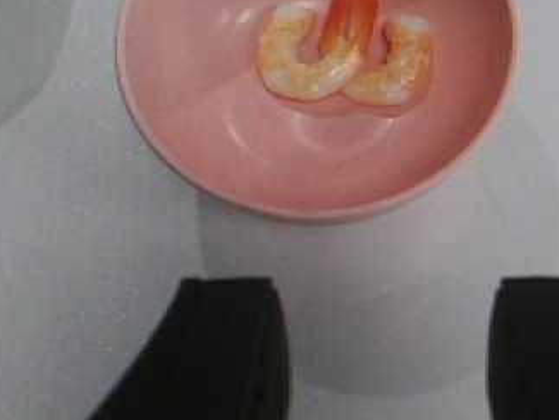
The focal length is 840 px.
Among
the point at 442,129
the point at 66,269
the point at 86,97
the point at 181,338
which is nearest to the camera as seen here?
the point at 181,338

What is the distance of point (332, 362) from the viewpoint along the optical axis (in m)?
0.304

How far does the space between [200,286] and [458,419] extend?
0.673 feet

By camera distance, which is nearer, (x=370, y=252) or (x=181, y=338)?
(x=181, y=338)

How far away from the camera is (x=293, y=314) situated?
1.016 feet

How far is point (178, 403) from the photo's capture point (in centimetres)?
8.8

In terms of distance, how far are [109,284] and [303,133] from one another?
0.089m

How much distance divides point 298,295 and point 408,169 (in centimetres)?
6.0

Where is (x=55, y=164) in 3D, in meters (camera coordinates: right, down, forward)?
(-0.086, -0.018, 0.339)

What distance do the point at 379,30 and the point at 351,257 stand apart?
0.091 metres

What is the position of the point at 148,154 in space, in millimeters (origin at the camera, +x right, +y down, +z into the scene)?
(-51, -22, 337)

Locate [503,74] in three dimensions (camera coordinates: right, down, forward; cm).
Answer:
(7.5, -4.5, 27.5)

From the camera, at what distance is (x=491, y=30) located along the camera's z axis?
0.290m

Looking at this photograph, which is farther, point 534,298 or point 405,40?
point 405,40

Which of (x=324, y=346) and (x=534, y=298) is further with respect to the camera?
(x=324, y=346)

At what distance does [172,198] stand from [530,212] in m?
0.136

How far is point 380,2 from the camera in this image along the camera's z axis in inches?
12.99

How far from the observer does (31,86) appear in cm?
35.1

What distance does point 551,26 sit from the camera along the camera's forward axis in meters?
0.340

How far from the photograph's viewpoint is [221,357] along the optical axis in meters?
0.094

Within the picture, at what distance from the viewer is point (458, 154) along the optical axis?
0.264 m

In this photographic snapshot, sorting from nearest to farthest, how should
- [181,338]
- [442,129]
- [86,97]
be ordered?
[181,338] < [442,129] < [86,97]

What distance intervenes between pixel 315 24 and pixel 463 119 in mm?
79
